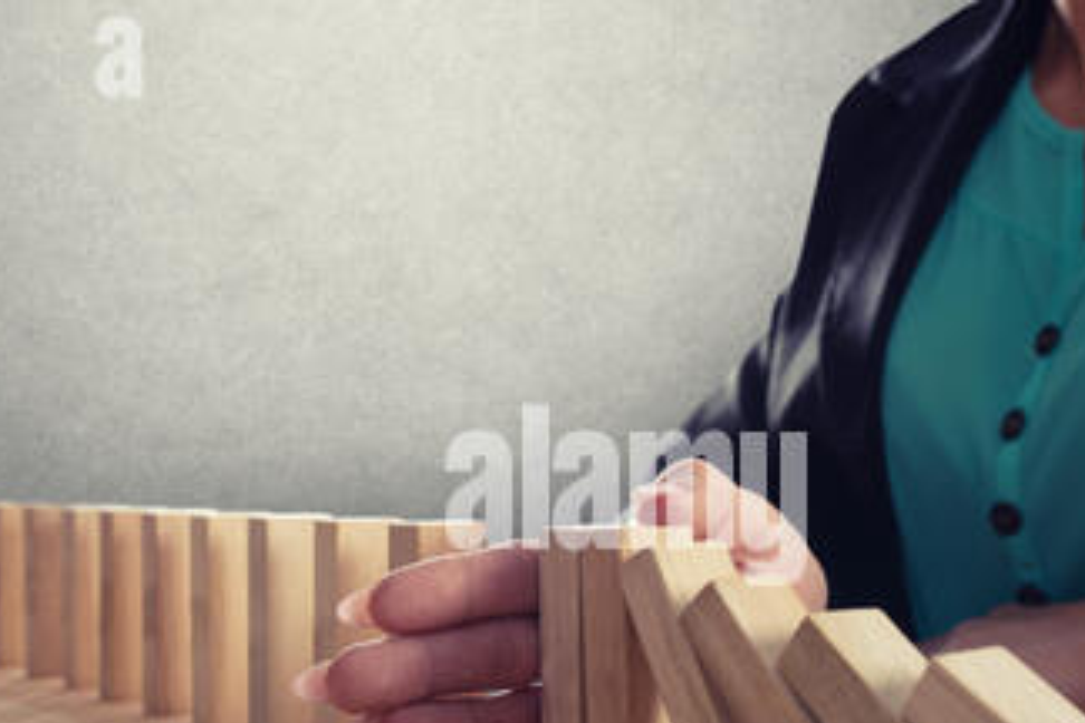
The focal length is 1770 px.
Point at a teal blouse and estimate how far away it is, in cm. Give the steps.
Pixel: (1026, 376)
Opposite edges: (986, 610), (1026, 75)
Size in the image = sqrt((1026 - 986)**2 + (610 - 75)**2) = 536 px
True size ~ 30.0 cm
Depth = focal length * true size / size in the image = 1770 * 30.0 / 536 = 99.1 cm
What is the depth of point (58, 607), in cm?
104.8
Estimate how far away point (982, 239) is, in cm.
103.4
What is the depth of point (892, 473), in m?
1.06
